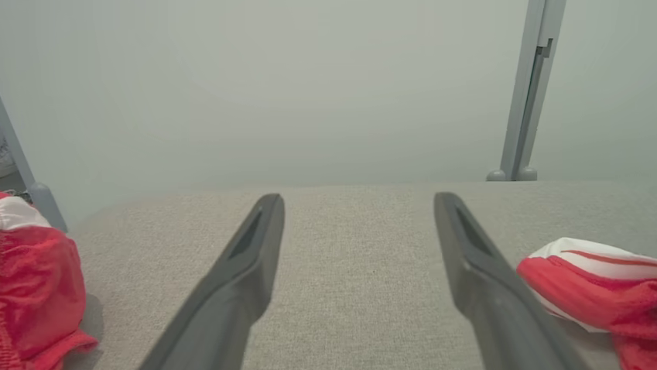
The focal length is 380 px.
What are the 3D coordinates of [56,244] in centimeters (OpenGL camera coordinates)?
(-16.8, -3.7, -25.0)

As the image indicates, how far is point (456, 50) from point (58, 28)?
0.703 m

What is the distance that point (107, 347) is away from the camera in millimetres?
288

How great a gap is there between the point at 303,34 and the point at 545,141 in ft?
1.751

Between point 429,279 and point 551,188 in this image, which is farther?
point 551,188

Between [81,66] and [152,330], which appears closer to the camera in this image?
[152,330]

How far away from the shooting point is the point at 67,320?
0.869ft

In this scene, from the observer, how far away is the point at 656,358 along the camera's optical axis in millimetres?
213

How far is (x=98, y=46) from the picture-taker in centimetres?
70.2

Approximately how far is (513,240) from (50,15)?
31.82 inches

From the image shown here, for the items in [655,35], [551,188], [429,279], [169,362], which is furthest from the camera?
[655,35]

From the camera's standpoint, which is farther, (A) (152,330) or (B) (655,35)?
(B) (655,35)

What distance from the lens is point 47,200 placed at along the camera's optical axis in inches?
33.69

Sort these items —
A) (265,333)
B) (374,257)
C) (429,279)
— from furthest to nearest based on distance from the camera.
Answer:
(374,257) > (429,279) > (265,333)

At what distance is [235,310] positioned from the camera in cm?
7.4

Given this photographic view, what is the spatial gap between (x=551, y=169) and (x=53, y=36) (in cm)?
99.6

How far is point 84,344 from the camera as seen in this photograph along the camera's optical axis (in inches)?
10.68

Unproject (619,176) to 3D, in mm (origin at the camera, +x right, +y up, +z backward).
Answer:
(644, 17, -775)

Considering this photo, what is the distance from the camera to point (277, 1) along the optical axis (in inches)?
25.62

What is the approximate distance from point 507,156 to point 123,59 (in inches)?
30.02

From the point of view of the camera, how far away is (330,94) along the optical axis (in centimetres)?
72.1

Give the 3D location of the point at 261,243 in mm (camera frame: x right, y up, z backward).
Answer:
(-14, -13, -87)

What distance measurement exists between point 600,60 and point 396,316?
0.690 m
